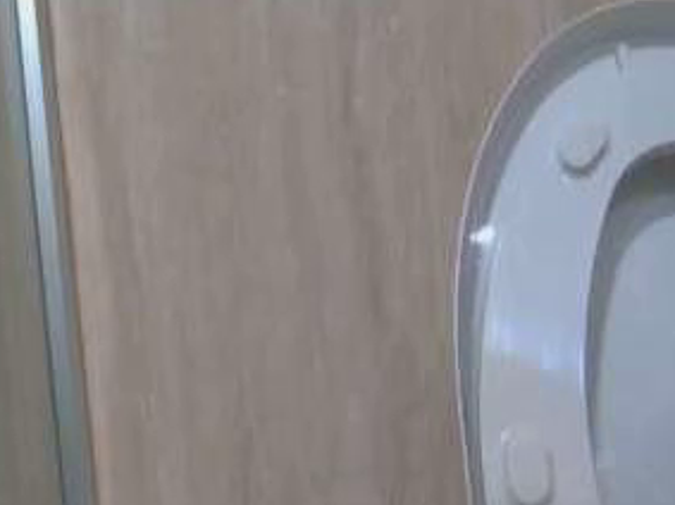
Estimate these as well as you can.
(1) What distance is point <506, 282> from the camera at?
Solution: 623 millimetres.
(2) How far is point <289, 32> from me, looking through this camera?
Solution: 910 millimetres.
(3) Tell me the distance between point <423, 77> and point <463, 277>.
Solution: 331 millimetres.
